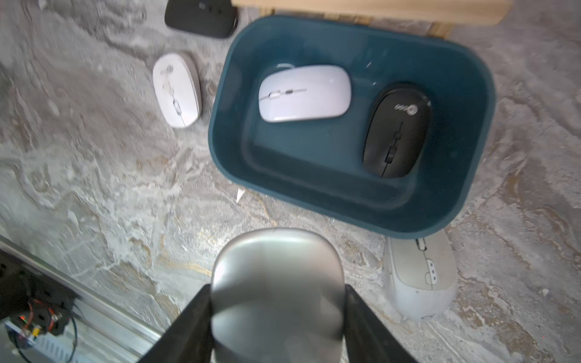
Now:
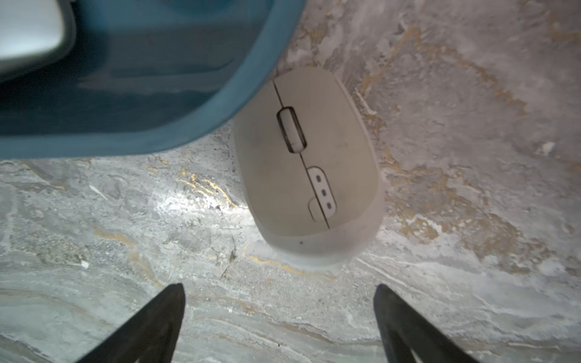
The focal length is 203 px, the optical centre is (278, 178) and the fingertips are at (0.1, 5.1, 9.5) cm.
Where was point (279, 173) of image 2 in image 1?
[412, 257]
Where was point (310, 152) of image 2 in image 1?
[427, 252]
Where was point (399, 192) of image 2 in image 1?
[459, 289]
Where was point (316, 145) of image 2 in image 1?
[431, 250]
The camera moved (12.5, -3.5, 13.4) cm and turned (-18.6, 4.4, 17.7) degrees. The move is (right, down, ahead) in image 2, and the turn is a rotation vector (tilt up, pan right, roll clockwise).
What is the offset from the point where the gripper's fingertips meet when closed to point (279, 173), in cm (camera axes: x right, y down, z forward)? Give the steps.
In image 1: (412, 257)
Lens distortion: small
With the camera's turn undone = (412, 257) rotated by (18.6, -4.4, -17.7) degrees = (393, 149)
Parallax in x = 393 - 279 = 114 px
Pixels from centre = 393 - 278 = 115 px
Depth = (focal length * move right - pixels from centre * move ahead) / parallax = (203 * 12.5 - 115 * 13.4) / 114 = (2537.5 - 1541) / 114 = 996.5 / 114 = 8.7 cm
Right of the camera = (x - centre x) * depth / focal length = (279 - 278) * 8.7 / 203 = 0.0 cm
Down from the camera = (y - centre y) * depth / focal length = (173 - 178) * 8.7 / 203 = -0.2 cm
Offset = (right, down, depth) - fingertips = (0.0, -0.2, 8.7) - (0.1, 5.1, 9.5) = (-0.1, -5.3, -0.8) cm
Between the fingers? no
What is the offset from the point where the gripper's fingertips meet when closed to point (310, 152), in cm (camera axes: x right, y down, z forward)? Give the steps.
In image 1: (427, 252)
Lens distortion: small
With the camera's turn undone = (427, 252) rotated by (18.6, -4.4, -17.7) degrees = (405, 140)
Parallax in x = 405 - 310 = 95 px
Pixels from centre = 405 - 278 = 127 px
Depth = (focal length * move right - pixels from centre * move ahead) / parallax = (203 * 12.5 - 127 * 13.4) / 95 = (2537.5 - 1701.8) / 95 = 835.7 / 95 = 8.8 cm
Right of the camera = (x - centre x) * depth / focal length = (310 - 278) * 8.8 / 203 = 1.4 cm
Down from the camera = (y - centre y) * depth / focal length = (152 - 178) * 8.8 / 203 = -1.1 cm
Offset = (right, down, depth) - fingertips = (1.4, -1.1, 8.8) - (0.1, 5.1, 9.5) = (1.3, -6.2, -0.7) cm
Between the fingers? no
